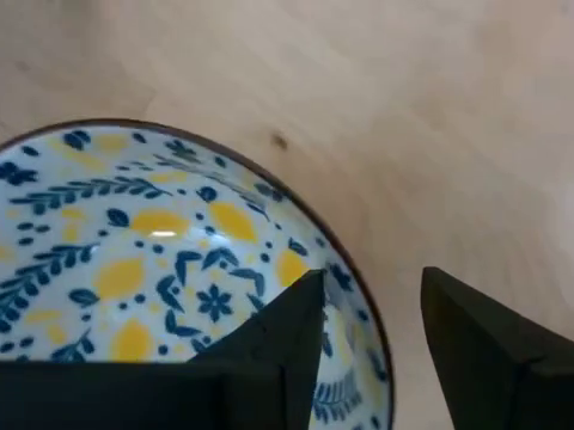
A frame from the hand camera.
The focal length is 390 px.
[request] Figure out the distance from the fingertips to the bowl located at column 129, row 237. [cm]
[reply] The bowl sits 8.9 centimetres from the gripper's fingertips.
